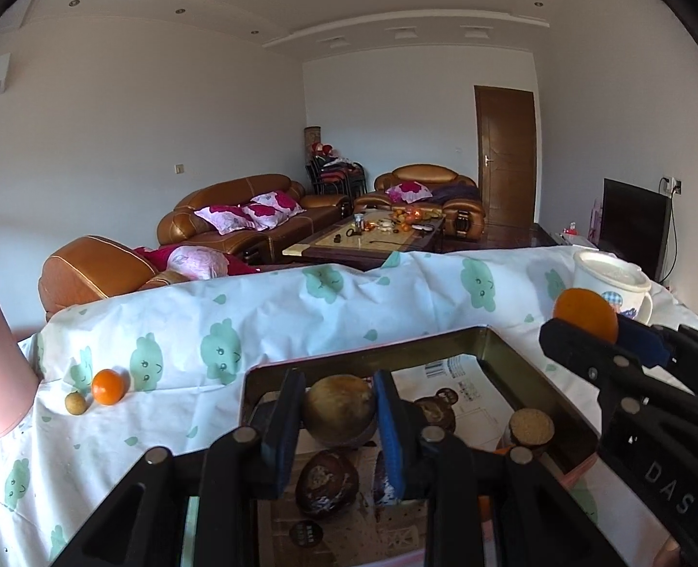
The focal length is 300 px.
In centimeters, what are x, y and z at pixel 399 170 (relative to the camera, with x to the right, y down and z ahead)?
(69.5, -156.7, 384.4)

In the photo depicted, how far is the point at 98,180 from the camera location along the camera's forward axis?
5.245 ft

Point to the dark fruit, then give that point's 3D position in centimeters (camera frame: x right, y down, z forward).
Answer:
(328, 481), at (-1.0, 10.5, 13.2)

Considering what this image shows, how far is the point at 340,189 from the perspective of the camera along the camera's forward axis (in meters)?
3.99

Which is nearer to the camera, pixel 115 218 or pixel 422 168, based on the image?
pixel 115 218

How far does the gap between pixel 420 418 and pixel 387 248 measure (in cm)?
157.4

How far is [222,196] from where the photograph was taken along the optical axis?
2619 mm

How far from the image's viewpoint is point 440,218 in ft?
7.72

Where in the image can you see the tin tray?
(515, 369)

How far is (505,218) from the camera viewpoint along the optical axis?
391.8 cm

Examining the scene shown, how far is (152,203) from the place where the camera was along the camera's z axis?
215.2 centimetres

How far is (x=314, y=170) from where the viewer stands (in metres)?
4.04

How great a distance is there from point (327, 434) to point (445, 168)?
13.681 ft

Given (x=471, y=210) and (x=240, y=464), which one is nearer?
(x=240, y=464)

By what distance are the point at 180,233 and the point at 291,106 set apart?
115.66 inches

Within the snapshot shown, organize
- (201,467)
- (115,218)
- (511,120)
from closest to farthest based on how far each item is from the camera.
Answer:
(201,467) < (115,218) < (511,120)

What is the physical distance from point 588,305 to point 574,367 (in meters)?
0.03

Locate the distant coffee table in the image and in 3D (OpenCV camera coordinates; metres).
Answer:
(370, 237), at (0.138, -0.289, 1.845)

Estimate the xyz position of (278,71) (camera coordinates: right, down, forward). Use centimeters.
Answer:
(-98.9, -313.4, 343.6)

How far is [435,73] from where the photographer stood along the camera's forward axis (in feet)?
11.19
